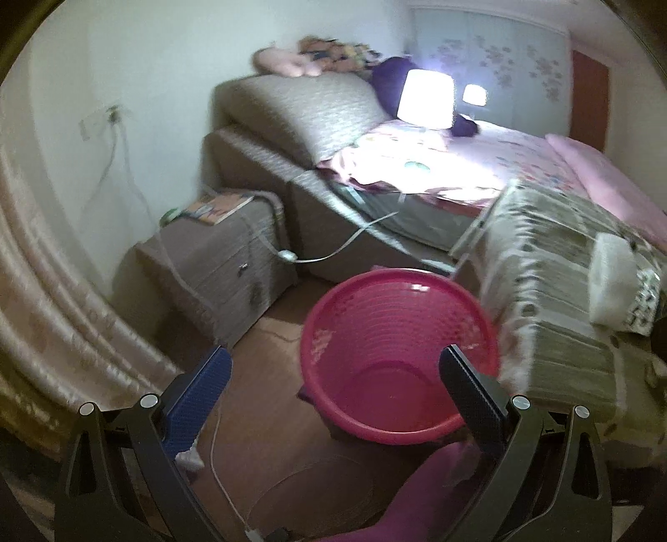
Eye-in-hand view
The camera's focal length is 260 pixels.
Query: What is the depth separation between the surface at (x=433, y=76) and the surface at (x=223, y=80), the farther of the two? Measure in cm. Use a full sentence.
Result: The camera's distance to the surface at (x=223, y=80) is greater than its distance to the surface at (x=433, y=76) by 23.1cm.
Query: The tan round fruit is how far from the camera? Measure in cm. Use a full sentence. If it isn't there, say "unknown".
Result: unknown
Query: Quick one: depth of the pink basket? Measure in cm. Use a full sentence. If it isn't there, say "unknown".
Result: Measured from the camera, the pink basket is 40.2cm away.
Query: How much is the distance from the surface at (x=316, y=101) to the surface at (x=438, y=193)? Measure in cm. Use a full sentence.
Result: Going straight from the surface at (x=316, y=101) to the surface at (x=438, y=193) covers 63.9cm.
